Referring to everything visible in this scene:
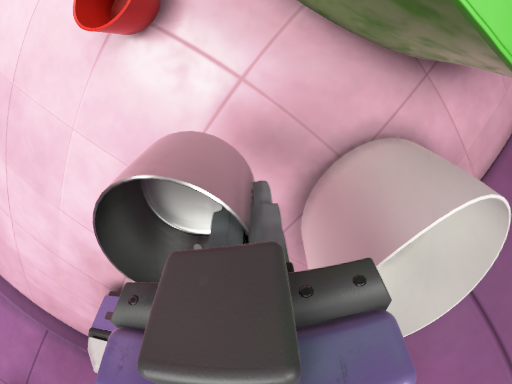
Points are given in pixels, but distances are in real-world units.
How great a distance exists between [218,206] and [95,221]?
0.102 m

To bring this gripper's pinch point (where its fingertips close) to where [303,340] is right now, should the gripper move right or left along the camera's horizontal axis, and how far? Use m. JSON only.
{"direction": "right", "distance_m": 0.017}

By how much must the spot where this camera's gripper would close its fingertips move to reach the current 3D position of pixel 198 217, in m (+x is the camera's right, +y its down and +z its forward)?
(-0.046, 0.017, 0.035)

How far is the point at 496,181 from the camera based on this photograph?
32.4 cm

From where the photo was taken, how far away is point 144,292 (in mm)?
70

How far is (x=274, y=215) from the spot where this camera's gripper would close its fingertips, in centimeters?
4.6

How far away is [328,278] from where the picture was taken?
0.217 ft

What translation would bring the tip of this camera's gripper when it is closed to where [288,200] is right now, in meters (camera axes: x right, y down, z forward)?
(0.061, 0.009, 0.225)

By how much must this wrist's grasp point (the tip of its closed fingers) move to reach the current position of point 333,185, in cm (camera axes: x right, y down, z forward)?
(11.3, -1.4, 14.4)

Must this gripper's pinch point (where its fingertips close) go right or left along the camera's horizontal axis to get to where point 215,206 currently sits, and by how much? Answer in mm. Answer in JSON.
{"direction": "left", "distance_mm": 29}

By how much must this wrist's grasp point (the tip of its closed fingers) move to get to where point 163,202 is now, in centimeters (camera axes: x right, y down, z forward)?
(-7.6, 0.4, 2.7)

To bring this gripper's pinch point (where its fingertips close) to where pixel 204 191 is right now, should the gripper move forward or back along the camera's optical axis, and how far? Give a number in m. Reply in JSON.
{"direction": "back", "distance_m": 0.063}

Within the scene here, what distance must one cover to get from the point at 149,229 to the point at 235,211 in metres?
0.110

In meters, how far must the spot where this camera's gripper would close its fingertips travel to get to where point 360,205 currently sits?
0.144

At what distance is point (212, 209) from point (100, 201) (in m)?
0.100

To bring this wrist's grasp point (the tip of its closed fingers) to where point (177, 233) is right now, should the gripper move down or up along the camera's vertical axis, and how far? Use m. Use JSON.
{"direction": "down", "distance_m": 0.033}

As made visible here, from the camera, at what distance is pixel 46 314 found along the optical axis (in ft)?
2.360

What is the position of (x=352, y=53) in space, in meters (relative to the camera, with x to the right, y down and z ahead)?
(0.138, -0.199, 0.259)

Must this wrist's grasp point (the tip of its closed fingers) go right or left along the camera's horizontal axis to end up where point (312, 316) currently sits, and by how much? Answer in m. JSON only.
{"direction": "right", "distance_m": 0.021}

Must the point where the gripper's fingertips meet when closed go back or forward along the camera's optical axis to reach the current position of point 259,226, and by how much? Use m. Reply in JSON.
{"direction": "back", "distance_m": 0.048}
